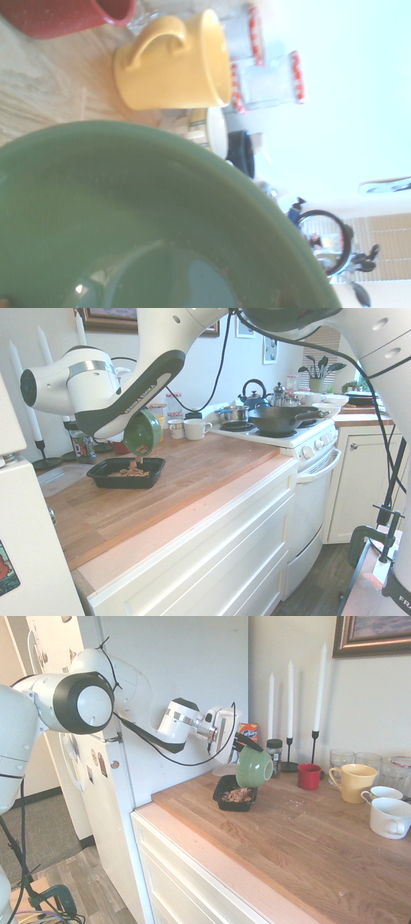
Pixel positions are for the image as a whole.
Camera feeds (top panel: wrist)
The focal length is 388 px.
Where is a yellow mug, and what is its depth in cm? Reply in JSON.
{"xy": [174, 62], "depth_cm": 38.9}
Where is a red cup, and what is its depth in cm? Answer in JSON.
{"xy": [70, 16], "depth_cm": 28.4}
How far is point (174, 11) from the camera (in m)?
0.575
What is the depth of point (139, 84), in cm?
42.0
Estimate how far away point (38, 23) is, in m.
0.293
